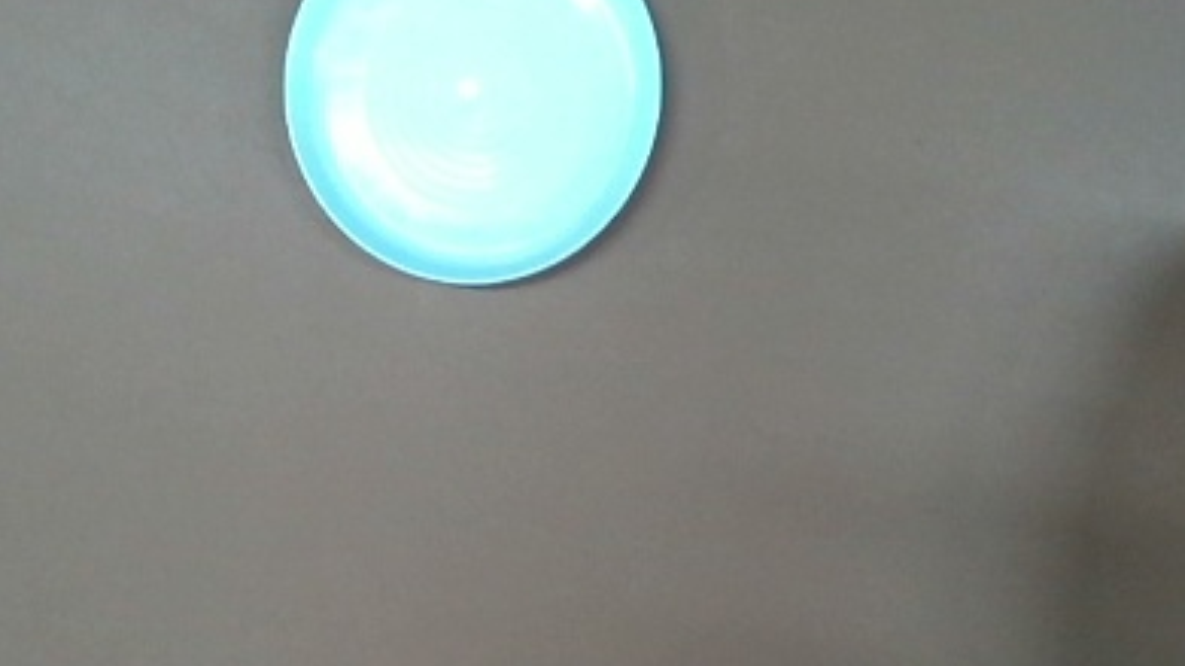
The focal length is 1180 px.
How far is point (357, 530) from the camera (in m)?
0.63
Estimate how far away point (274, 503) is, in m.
0.63
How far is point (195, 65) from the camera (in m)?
0.60
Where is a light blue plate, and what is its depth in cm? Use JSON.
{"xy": [475, 47], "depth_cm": 57.9}
